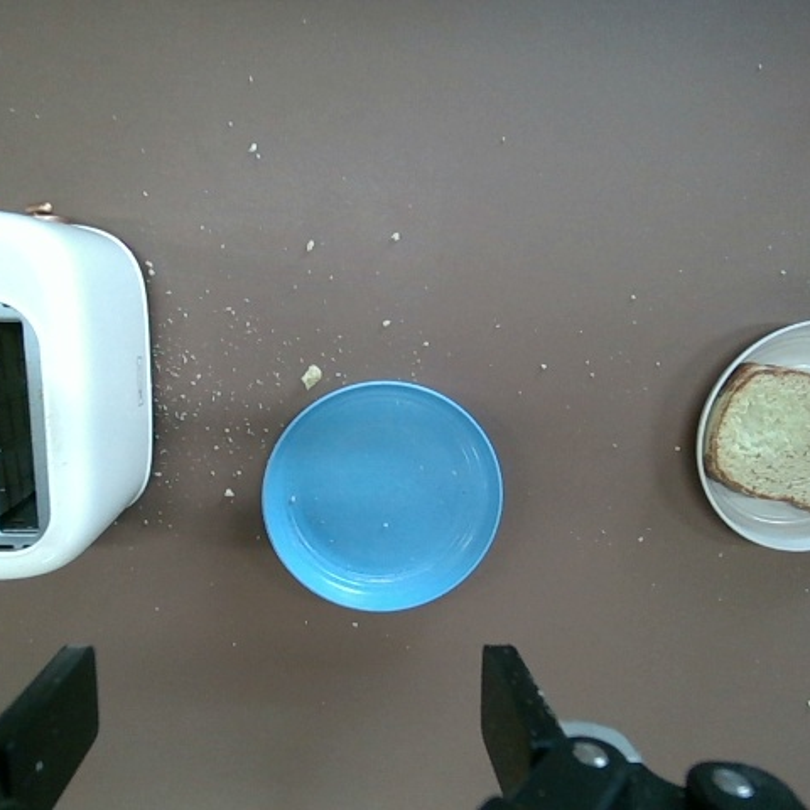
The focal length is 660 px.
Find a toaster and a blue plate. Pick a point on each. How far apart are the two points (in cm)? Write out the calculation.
Toaster: at (36, 296), depth ≈ 36.5 cm
Blue plate: at (382, 481), depth ≈ 55.4 cm
Difference in the image plane ≈ 24.2 cm
Depth difference = 55.4 - 36.5 = 18.9 cm
Distance = sqrt(difference in the image plane^2 + depth difference^2) = sqrt(24.2^2 + 18.9^2) = 30.7 cm
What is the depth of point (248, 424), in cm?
54.8
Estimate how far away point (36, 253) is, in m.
0.364
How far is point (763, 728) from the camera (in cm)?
61.4
